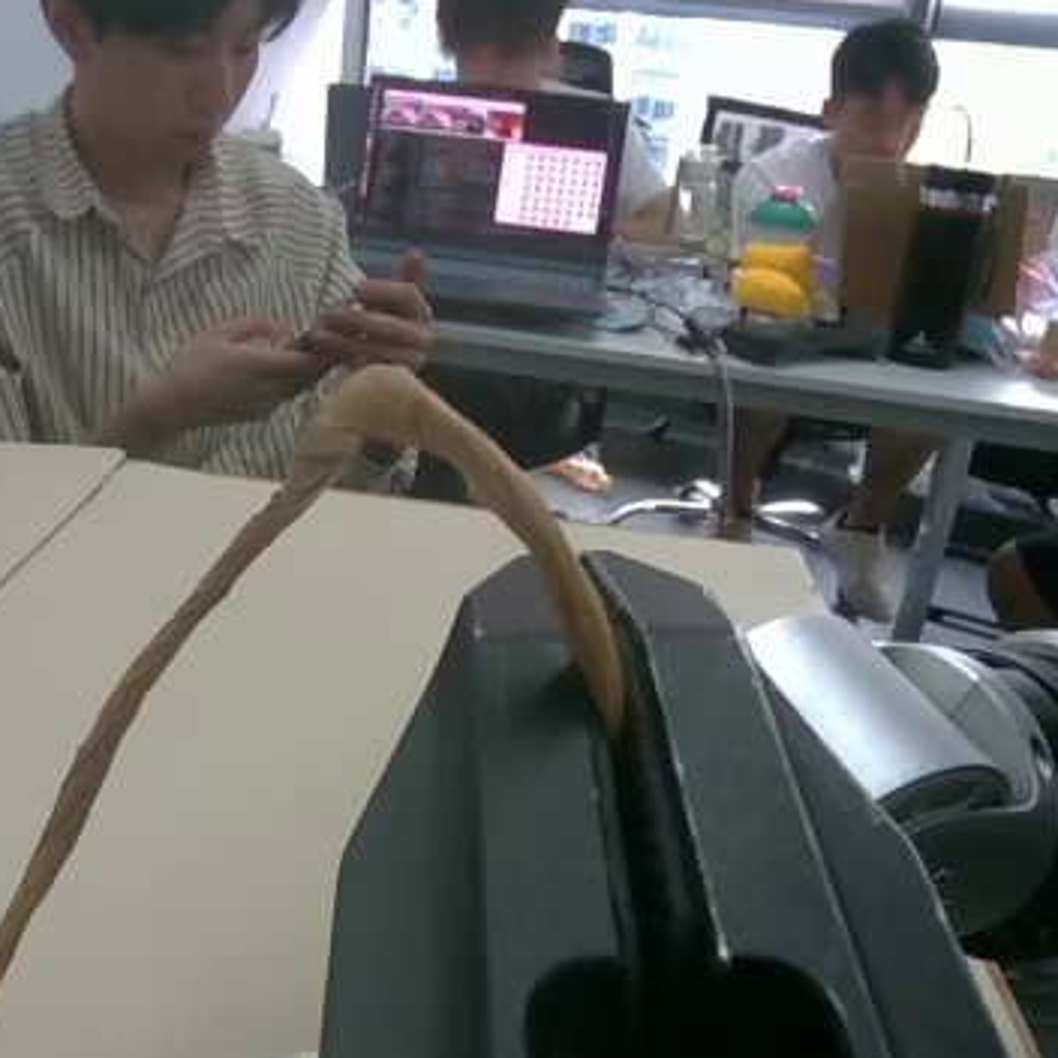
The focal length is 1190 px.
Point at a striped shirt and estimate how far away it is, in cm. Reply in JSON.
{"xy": [28, 311], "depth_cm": 94.2}
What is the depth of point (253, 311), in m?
1.021
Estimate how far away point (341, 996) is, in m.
0.066
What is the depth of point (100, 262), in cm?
94.9
